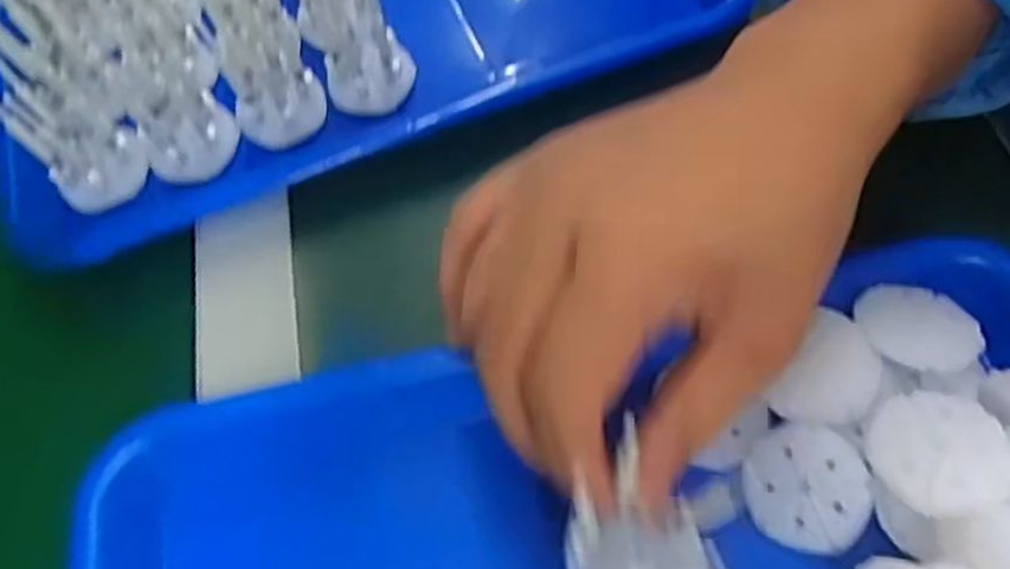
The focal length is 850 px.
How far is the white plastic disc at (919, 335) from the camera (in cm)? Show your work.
Endpoints: (855, 301), (981, 358)
Physical span ≈ 4.6 cm
Apparent span = √((981 − 855)² + (358 − 301)²) = 138 px
Depth = focal length × physical span / apparent span = 850 × 4.6 / 138 = 28.3 cm
